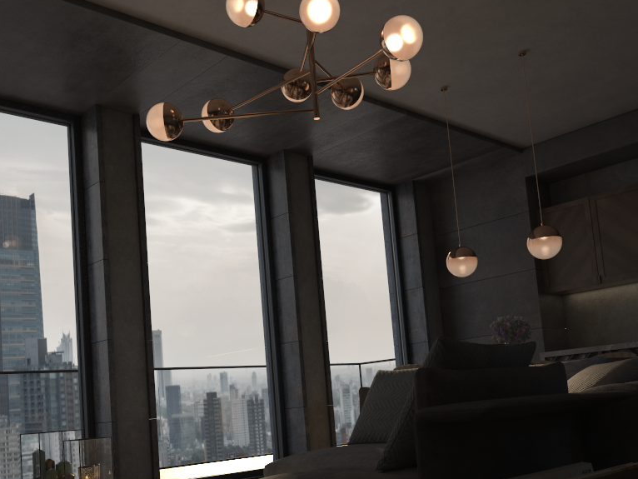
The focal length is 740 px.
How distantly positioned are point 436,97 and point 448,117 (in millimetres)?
517

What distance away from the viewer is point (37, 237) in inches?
213

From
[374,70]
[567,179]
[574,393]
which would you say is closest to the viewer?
[574,393]

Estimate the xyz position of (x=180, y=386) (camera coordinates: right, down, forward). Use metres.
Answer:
(-1.15, 1.22, 5.98)

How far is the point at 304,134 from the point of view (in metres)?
6.71

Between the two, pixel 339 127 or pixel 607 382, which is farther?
pixel 339 127

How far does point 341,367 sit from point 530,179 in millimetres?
2761

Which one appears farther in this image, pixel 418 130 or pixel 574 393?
pixel 418 130

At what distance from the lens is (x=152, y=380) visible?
5.47 metres

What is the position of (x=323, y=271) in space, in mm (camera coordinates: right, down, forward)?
(45, 323, 7473)

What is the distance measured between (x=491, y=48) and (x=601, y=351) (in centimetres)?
303

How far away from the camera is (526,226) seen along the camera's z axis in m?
7.63

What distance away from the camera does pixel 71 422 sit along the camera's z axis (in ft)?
17.2

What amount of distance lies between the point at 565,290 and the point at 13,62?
5.36m

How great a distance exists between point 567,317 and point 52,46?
18.3ft

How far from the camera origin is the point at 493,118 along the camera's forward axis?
6.89 m

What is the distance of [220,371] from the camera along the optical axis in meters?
6.29

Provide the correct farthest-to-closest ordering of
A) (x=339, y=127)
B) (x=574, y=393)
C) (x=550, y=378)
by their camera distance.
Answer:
1. (x=339, y=127)
2. (x=550, y=378)
3. (x=574, y=393)

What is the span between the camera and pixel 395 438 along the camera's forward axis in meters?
2.29

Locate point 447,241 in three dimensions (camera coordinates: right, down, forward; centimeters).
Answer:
(143, 3, 832)

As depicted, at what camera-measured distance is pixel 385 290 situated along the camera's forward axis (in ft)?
26.5

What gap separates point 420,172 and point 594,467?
19.2 ft

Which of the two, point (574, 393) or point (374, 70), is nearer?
point (574, 393)
